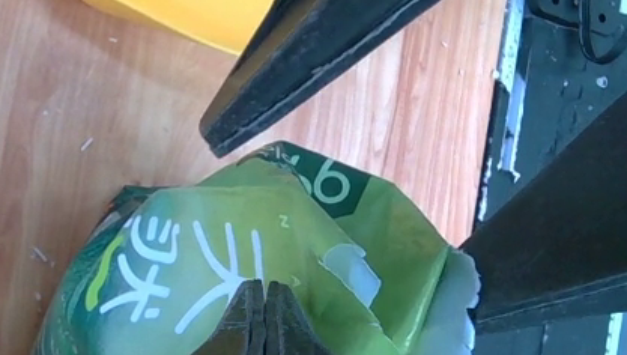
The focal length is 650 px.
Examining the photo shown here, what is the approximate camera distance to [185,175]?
0.337 meters

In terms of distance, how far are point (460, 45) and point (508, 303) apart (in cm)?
30.5

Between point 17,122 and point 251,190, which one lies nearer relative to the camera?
point 251,190

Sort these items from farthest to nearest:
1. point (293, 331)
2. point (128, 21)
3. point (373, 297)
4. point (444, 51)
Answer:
point (444, 51) → point (128, 21) → point (373, 297) → point (293, 331)

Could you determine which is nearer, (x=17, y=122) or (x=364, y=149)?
(x=17, y=122)

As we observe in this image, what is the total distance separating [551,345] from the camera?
425mm

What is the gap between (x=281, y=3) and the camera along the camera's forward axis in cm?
12.3

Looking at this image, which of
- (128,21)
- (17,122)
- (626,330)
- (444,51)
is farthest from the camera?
(626,330)

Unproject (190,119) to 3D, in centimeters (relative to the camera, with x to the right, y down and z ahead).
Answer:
(-6.5, -3.0, 33.9)

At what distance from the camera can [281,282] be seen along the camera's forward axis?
0.144 metres

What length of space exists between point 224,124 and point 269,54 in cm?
1.7

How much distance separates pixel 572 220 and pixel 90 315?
0.410ft

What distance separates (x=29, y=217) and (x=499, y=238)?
23.9cm

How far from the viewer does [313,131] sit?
36.8 cm

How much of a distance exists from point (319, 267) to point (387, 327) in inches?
0.76

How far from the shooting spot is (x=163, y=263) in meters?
0.168

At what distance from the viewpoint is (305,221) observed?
148mm

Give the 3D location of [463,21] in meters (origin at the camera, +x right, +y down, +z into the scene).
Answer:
(0.092, -0.095, 0.414)

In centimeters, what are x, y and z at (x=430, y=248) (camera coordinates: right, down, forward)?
(2.7, 1.7, 15.1)

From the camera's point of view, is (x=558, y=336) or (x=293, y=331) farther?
(x=558, y=336)

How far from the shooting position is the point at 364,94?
0.383 meters

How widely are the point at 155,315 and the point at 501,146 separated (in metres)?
0.306

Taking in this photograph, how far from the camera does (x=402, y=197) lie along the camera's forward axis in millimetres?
170
